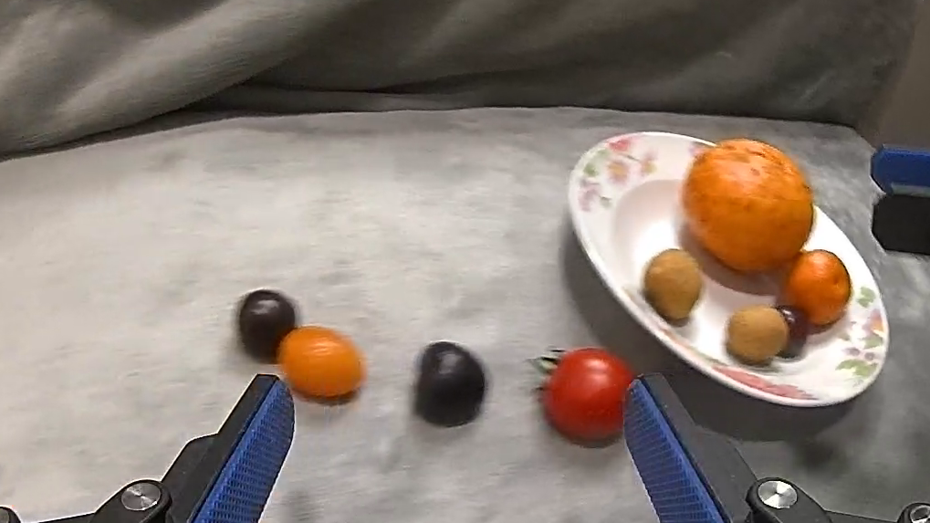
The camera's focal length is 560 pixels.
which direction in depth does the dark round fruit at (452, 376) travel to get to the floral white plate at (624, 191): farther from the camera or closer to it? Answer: farther
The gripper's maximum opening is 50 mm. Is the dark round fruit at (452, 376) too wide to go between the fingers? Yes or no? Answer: no
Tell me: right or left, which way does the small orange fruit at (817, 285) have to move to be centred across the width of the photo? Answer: left
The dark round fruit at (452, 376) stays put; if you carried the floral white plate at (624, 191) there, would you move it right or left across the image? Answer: left
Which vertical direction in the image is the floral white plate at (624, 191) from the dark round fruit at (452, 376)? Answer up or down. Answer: up
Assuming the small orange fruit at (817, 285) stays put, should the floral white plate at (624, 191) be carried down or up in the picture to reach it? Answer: down
